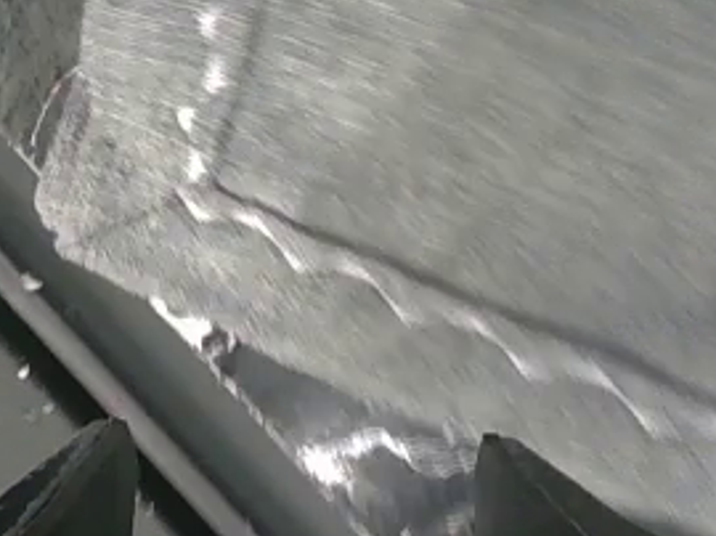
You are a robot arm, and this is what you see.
The surface at (221,184) and the surface at (560,41): which one is nearer to the camera? -> surface at (560,41)
Compute the norm of the vector from the surface at (6,481) to the surface at (441,234). [centimetres] Just the number. -> 14.2
What's the camera's distance to the surface at (6,481)? [centimetres] Just the number. -> 26.6
Report the depth value at the surface at (441,234). [centimetres] Just the number. -> 19.8
What is the distance between the camera and the surface at (62,131)? [centimetres] Just the number. -> 22.4
Let me know the depth of the surface at (99,181). [centimetres] Just the number. -> 22.4
please estimate depth for the surface at (290,221)
[centimetres] Just the number. -> 21.0
Measure the surface at (99,181) to the surface at (221,184), straight line. [centimetres] Just the number. -> 3.0
